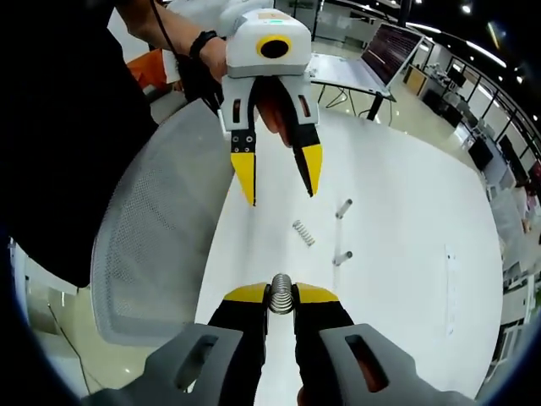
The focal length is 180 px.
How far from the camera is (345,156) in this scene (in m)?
0.429

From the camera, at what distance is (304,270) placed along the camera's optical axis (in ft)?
0.956

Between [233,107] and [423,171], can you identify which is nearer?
[233,107]

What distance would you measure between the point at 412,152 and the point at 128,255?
0.795m

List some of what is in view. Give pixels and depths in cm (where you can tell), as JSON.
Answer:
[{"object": "mesh office chair", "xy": [161, 229]}, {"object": "loose spring", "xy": [303, 233], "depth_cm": 32.2}]

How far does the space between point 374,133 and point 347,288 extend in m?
0.488

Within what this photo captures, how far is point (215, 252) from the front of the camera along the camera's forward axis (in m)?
0.298

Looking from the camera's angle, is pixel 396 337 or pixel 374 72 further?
pixel 374 72

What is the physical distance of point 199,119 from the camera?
0.293m

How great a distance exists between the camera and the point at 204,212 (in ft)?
1.189

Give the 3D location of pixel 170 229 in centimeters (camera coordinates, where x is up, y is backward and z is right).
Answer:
(-4.2, -28.9, -20.0)

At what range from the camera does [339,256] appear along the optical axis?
0.281 meters

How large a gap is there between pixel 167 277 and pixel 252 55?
13.57 inches

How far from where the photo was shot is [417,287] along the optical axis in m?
0.270

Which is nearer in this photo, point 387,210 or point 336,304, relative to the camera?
point 336,304

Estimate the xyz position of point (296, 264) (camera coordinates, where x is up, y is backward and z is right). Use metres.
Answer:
(-0.099, -0.296, 0.032)

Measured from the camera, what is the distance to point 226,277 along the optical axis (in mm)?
278

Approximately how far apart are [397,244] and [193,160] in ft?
1.492
